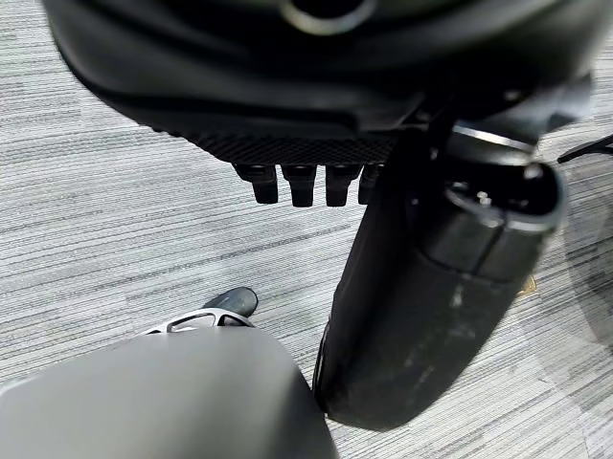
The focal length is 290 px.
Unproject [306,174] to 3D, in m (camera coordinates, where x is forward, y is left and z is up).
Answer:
(0.147, 0.008, 0.034)

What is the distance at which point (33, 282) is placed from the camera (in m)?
0.522

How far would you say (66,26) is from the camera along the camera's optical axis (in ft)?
0.148

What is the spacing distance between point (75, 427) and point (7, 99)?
78.2 cm

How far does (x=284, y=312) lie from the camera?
24.77 inches

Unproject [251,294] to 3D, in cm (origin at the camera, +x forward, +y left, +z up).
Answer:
(58.6, 14.1, -10.8)

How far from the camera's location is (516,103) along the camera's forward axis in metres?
0.048

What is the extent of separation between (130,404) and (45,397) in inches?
0.99

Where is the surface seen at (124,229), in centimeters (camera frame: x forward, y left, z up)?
(57.1, 38.5, 2.1)

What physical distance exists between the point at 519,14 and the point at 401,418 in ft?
0.261

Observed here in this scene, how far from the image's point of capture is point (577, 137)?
0.936m

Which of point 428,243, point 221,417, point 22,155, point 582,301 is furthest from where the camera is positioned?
point 582,301

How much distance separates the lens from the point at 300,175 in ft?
0.478

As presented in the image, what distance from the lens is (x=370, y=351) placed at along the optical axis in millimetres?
60

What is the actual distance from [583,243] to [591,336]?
287 mm

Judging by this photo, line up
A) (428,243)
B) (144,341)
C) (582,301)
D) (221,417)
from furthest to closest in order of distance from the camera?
(582,301) → (144,341) → (221,417) → (428,243)

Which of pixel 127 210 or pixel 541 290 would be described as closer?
pixel 127 210

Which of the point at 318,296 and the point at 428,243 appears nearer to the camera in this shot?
the point at 428,243

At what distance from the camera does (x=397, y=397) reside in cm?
6.4

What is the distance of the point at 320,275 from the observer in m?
0.665

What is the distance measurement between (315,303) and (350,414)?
0.583 m

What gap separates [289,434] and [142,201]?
24.70 inches

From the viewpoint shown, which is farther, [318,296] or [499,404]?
[499,404]
